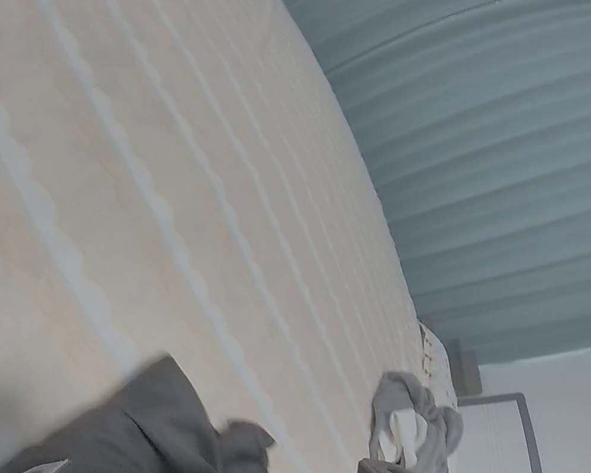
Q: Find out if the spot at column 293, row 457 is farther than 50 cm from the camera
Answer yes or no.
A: No.
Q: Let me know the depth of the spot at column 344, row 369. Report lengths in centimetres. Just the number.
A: 40.2
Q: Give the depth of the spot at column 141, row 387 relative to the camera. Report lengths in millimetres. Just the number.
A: 120
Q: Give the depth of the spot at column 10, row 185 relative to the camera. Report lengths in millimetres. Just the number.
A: 111
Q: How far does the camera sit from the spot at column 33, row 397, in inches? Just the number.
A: 3.4
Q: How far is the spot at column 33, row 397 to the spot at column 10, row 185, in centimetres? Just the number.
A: 10.3
